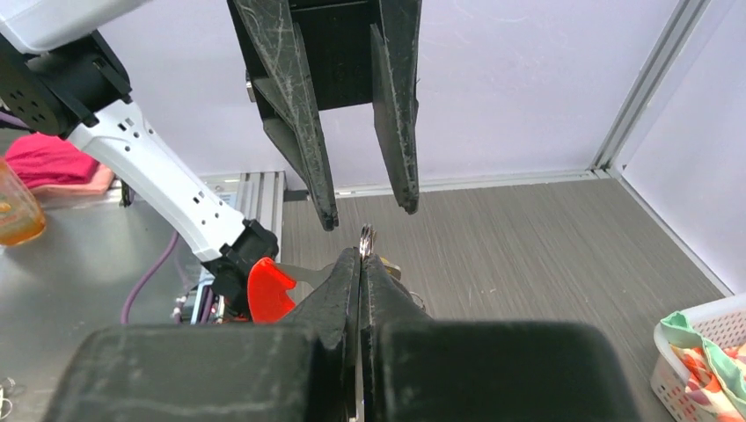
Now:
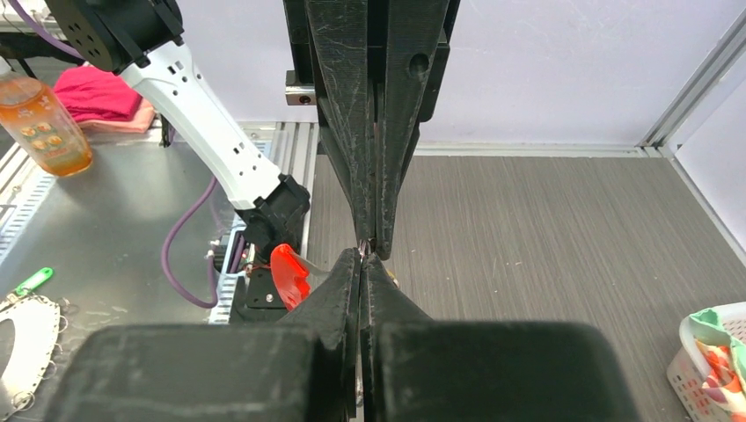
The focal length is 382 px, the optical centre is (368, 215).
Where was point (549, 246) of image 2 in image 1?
[520, 270]
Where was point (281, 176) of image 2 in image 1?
[245, 221]
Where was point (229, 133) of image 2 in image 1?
[187, 184]
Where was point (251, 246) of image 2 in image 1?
[220, 299]
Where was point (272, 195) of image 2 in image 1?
[238, 241]
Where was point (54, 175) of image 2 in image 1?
[2, 245]
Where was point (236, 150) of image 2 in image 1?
[195, 200]
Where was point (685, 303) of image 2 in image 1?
[656, 312]
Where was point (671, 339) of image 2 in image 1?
[649, 349]
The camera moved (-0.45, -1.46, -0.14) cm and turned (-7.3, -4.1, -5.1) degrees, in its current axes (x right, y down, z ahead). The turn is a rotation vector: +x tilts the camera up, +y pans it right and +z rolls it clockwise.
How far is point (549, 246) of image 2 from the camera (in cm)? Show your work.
Same point in image 1: (520, 270)
Lens distortion: small
With the camera's turn undone = (520, 270) rotated by (7.3, 4.1, 5.1) degrees = (547, 237)
Shift in y = 237 - 246 = -9 px, too small to triangulate
Depth ~ 62.1 cm
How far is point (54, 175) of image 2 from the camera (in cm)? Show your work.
Same point in image 1: (2, 245)
Lens distortion: small
With the camera's turn undone = (2, 245) rotated by (7.3, 4.1, 5.1) degrees = (51, 166)
Shift in y = 166 - 175 = -9 px, too small to triangulate
Depth ~ 68.2 cm
